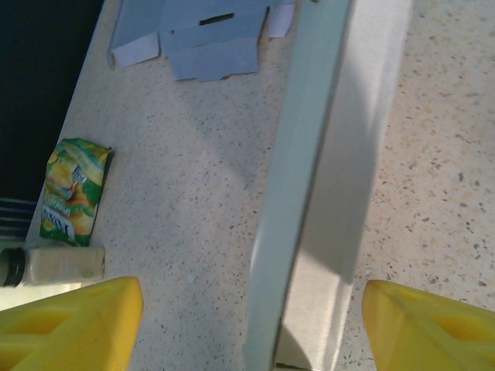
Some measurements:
Which direction, left or right, in the camera's frame, would you tell someone to slide the bottle at [58, 264] so it sits level with the gripper side to side? Right
If the gripper needs to retreat from the bottle at [58, 264], does it go left or right from the camera's viewpoint? Right
